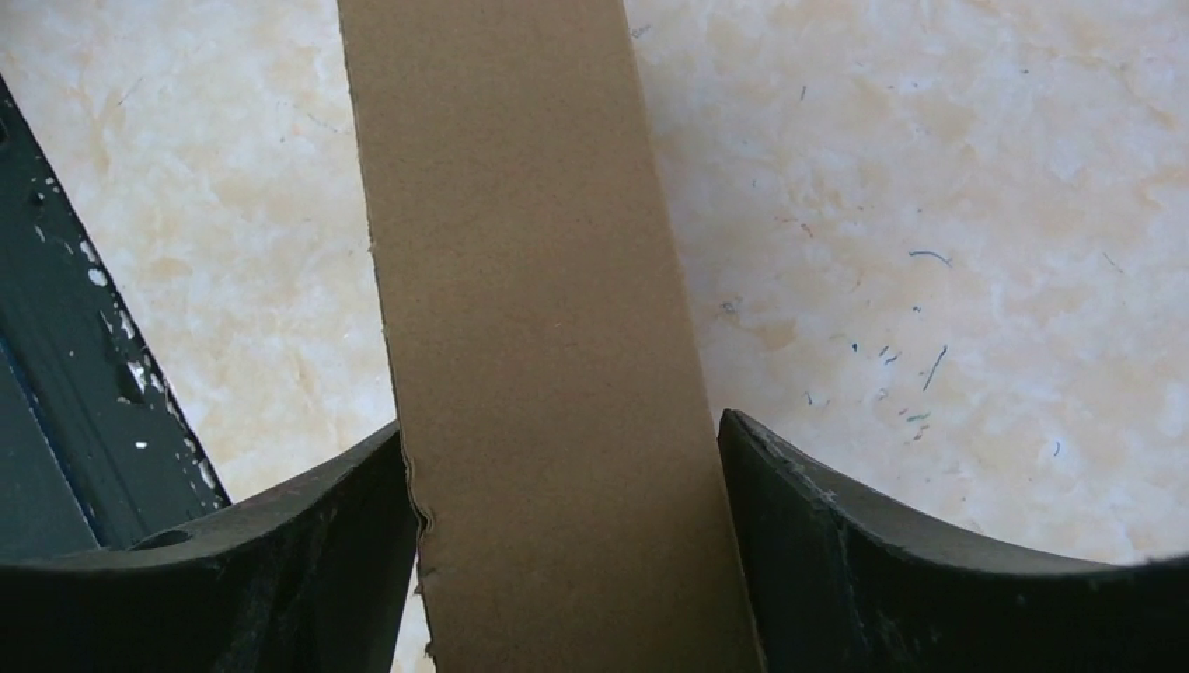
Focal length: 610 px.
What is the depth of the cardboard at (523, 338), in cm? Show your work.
True size ≈ 6.1 cm
Edge pixels: (393, 362), (686, 310)
Size in the image = √((686 - 393)² + (362 - 310)²) = 298 px
Depth = focal length × true size / size in the image = 610 × 6.1 / 298 = 12.5 cm
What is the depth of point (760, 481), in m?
0.116
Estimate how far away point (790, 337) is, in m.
0.296
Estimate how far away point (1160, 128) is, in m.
0.296
